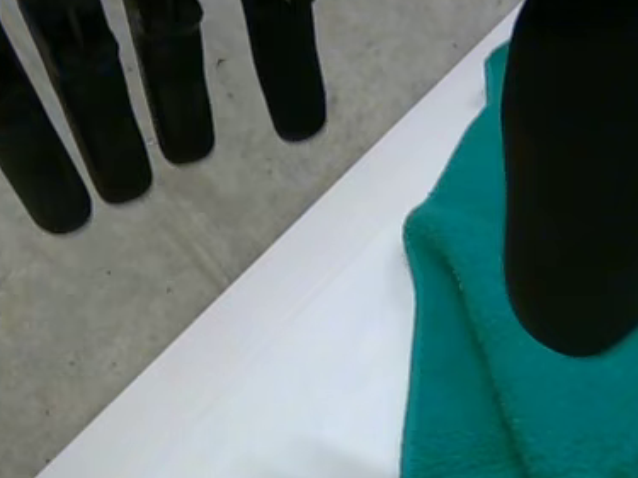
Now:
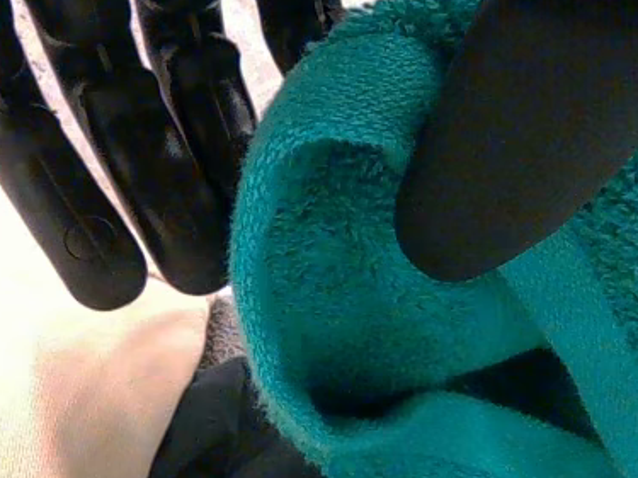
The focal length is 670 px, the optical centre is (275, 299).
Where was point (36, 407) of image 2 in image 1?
out of view
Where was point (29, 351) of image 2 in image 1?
out of view
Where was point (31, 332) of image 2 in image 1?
out of view
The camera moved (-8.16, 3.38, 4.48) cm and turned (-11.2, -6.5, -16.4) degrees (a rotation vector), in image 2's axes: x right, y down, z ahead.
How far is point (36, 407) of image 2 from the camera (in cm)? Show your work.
Same point in image 1: out of view, so can't triangulate
Depth by eye ≈ 17.7 cm
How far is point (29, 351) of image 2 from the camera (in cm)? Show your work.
Same point in image 1: out of view, so can't triangulate
Depth by eye ≈ 19.5 cm
